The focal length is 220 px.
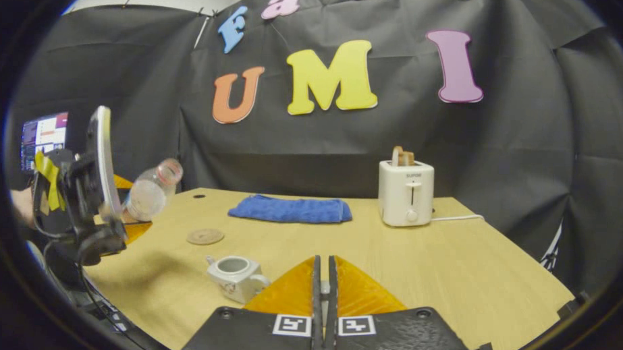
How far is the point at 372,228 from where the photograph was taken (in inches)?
19.59

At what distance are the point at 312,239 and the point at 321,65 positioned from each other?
2.229ft

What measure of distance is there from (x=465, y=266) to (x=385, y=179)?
12.04 inches

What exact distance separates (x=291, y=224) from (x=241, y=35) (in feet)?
3.61

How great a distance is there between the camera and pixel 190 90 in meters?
1.01

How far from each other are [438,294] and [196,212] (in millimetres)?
688

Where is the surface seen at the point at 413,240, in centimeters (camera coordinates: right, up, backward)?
(21.4, -16.3, -40.4)

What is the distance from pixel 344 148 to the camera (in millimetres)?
717

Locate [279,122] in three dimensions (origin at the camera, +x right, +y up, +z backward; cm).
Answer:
(-12.7, 23.3, -81.5)

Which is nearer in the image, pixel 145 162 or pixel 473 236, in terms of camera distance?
pixel 473 236

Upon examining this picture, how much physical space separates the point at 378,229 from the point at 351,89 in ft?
1.71

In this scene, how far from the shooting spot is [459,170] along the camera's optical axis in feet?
1.89

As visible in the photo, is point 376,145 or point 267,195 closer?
point 376,145

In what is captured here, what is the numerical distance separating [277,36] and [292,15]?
0.469 ft

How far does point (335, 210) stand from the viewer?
1.926ft

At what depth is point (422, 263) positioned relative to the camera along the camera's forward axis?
0.31 m

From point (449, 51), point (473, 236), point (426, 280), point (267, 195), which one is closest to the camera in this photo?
point (426, 280)

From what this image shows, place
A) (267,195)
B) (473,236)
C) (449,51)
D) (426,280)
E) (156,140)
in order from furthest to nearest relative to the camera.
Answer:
1. (156,140)
2. (267,195)
3. (449,51)
4. (473,236)
5. (426,280)

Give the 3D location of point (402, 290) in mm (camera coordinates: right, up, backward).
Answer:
(126, -193, -247)

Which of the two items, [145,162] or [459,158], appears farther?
[145,162]

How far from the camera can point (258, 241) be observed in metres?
0.45

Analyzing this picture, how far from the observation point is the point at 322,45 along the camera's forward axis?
2.285ft

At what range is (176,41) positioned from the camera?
91.7cm
